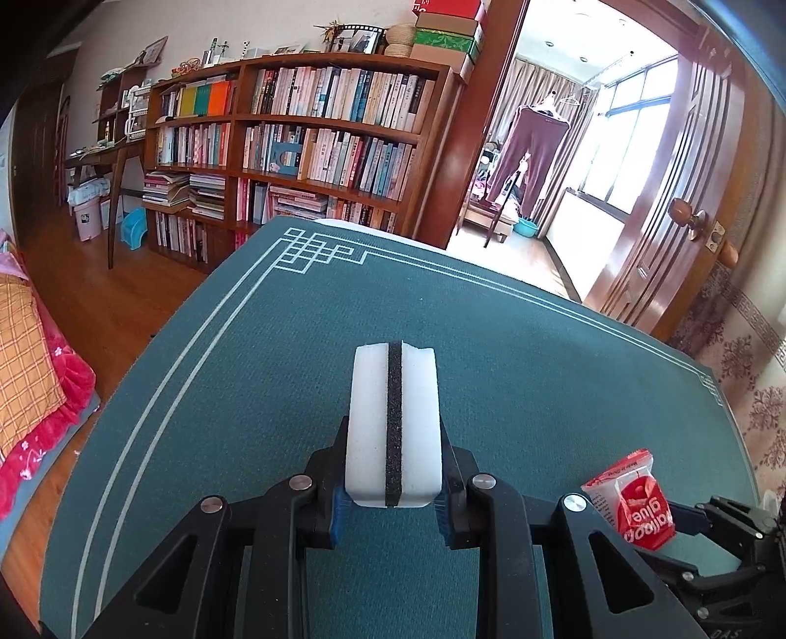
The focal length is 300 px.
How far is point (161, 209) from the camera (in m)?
1.14
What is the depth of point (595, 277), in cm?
218.8
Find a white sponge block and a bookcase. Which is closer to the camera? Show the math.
White sponge block: pixel (393, 422), depth ≈ 9.0 cm
Bookcase: pixel (305, 132), depth ≈ 89.0 cm
Comparison: 9.0 < 89.0
Answer: white sponge block
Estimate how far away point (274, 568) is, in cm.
4.7
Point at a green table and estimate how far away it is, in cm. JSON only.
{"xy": [540, 354], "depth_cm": 23.0}
